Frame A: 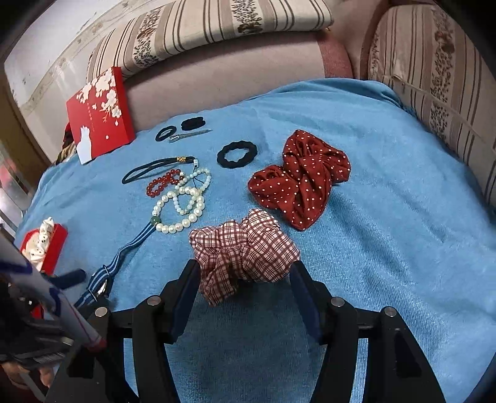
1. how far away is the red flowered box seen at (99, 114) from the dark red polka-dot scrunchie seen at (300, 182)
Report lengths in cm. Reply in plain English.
The dark red polka-dot scrunchie seen at (300, 182) and the red flowered box seen at (99, 114) sit about 54.5 cm from each other.
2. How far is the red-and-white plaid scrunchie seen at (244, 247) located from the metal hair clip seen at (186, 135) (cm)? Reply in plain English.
From the red-and-white plaid scrunchie seen at (244, 247) to the metal hair clip seen at (186, 135) it is 28.3 cm.
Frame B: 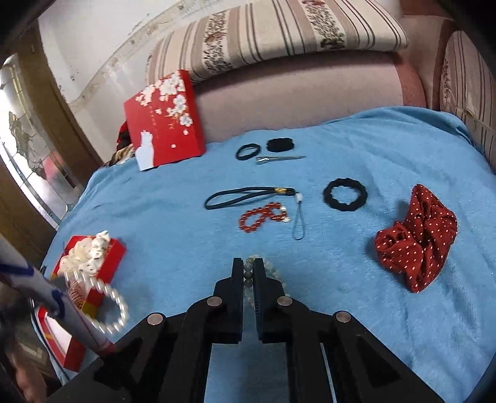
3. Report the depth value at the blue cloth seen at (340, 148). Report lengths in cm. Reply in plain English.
The camera sees the blue cloth seen at (340, 148) at a depth of 27.8 cm.
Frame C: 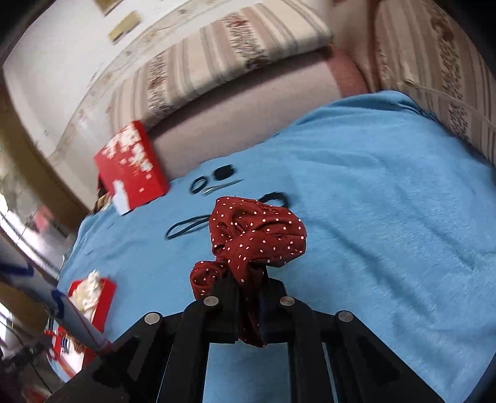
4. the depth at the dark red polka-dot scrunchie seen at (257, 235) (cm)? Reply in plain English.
The dark red polka-dot scrunchie seen at (257, 235) sits 10.7 cm from the camera.
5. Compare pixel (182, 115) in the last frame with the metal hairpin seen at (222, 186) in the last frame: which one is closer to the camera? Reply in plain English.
Between the metal hairpin seen at (222, 186) in the last frame and pixel (182, 115) in the last frame, the nearer to the camera turns out to be the metal hairpin seen at (222, 186) in the last frame.
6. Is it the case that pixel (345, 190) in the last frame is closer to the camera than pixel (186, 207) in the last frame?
yes
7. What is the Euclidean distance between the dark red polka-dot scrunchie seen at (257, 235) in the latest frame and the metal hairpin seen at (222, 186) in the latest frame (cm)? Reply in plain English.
The distance of the dark red polka-dot scrunchie seen at (257, 235) in the latest frame from the metal hairpin seen at (222, 186) in the latest frame is about 27.3 cm.
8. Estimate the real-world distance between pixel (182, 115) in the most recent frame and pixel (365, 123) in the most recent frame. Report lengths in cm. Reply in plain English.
The estimated distance from pixel (365, 123) in the most recent frame to pixel (182, 115) in the most recent frame is 46.6 cm.
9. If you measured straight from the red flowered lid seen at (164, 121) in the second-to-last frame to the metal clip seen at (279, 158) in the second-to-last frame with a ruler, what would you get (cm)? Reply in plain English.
Taking depth into account, the red flowered lid seen at (164, 121) in the second-to-last frame and the metal clip seen at (279, 158) in the second-to-last frame are 31.8 cm apart.
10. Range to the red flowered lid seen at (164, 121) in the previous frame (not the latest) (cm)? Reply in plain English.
The depth of the red flowered lid seen at (164, 121) in the previous frame (not the latest) is 41.5 cm.
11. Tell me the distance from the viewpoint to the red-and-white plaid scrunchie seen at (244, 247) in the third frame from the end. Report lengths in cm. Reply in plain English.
The camera sees the red-and-white plaid scrunchie seen at (244, 247) in the third frame from the end at a depth of 13.0 cm.
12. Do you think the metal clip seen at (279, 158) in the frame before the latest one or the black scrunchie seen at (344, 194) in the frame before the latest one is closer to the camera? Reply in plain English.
Of the metal clip seen at (279, 158) in the frame before the latest one and the black scrunchie seen at (344, 194) in the frame before the latest one, the camera is closer to the black scrunchie.
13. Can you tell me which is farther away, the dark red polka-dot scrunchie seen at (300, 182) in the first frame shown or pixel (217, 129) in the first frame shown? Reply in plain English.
Comparing how far the dark red polka-dot scrunchie seen at (300, 182) in the first frame shown and pixel (217, 129) in the first frame shown are from the camera, the farther is pixel (217, 129) in the first frame shown.
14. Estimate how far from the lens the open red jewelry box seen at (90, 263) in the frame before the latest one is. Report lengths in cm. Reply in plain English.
From where the picture was taken, the open red jewelry box seen at (90, 263) in the frame before the latest one is about 22.2 cm away.
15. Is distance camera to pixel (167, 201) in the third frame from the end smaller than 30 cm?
yes
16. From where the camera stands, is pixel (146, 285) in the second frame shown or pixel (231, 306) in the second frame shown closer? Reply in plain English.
From the camera's viewpoint, the closer of pixel (146, 285) in the second frame shown and pixel (231, 306) in the second frame shown is pixel (231, 306) in the second frame shown.
